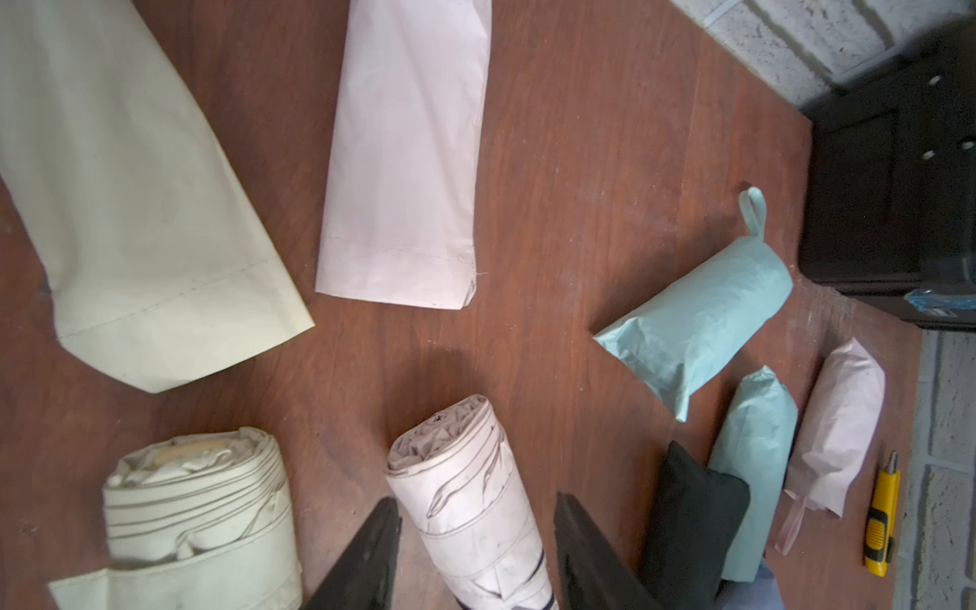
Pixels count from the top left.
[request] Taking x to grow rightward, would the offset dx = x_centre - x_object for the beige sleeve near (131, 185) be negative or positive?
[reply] positive
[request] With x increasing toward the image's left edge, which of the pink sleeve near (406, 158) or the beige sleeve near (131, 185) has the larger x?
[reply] the beige sleeve
